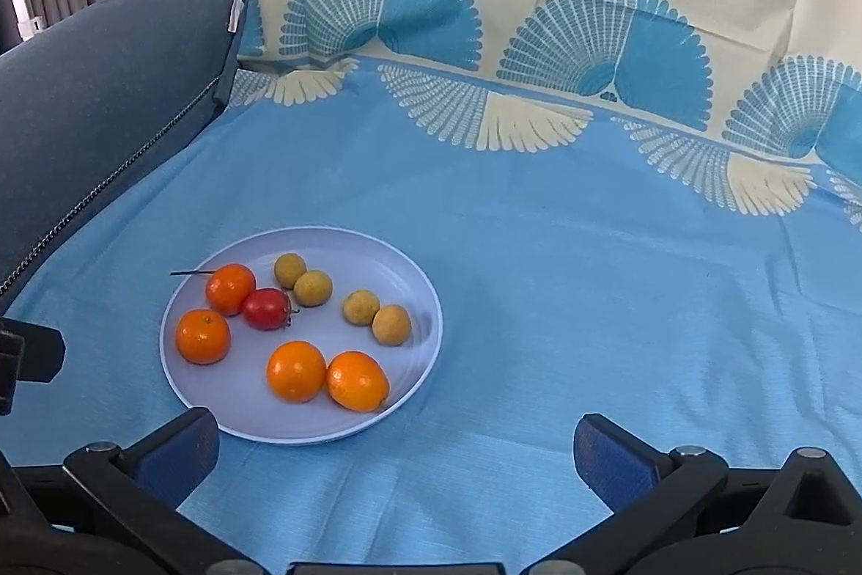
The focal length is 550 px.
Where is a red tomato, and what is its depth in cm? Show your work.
Location: (266, 309)
Edge pixels: (241, 309), (291, 309)
Apparent size = 291 - 241 = 50 px
Physical size ≈ 3.6 cm
Distance from the camera = focal length · physical size / apparent size = 550 · 3.6 / 50 = 39.6 cm
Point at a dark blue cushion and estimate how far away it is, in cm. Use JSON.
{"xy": [116, 87], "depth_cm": 46.7}
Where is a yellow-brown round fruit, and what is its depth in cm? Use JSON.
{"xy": [393, 326], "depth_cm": 37.0}
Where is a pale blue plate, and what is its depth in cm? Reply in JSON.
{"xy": [234, 389], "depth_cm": 34.9}
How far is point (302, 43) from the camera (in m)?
0.650
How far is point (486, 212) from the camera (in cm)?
49.1
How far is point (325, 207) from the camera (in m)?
0.490
